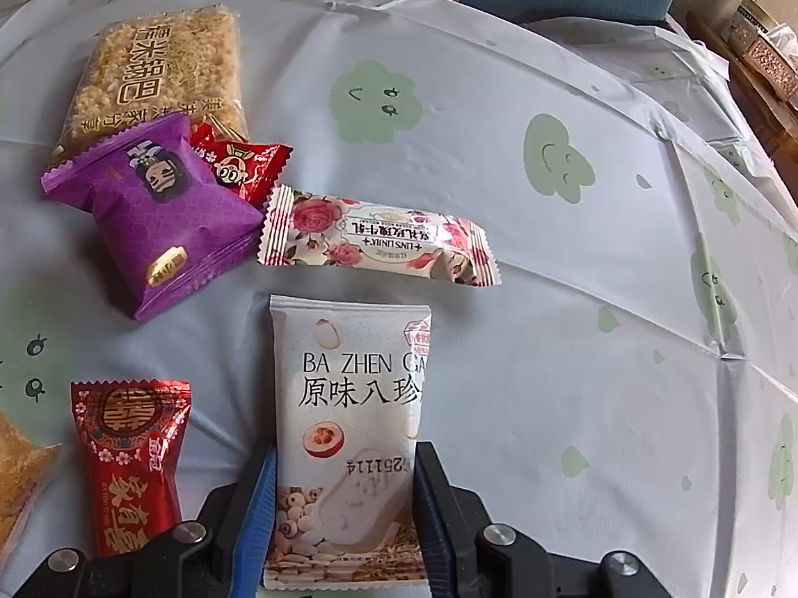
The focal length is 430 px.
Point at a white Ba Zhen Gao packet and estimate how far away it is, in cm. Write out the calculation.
Position in the image: (353, 382)
Opposite edges: (277, 441), (416, 443)
Size in the image = sqrt((416 - 277)**2 + (443 - 441)**2) = 139 px
True size ~ 3.8 cm
Distance = focal length * true size / size in the image = 430 * 3.8 / 139 = 11.8 cm
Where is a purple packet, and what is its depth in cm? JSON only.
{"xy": [158, 215], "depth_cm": 11.4}
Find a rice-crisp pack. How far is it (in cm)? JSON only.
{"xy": [158, 69], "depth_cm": 14.5}
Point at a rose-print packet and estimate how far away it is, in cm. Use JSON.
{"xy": [381, 236], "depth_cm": 13.7}
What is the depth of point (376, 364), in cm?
12.1
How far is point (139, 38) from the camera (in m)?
0.15
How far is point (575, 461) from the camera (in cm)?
13.3
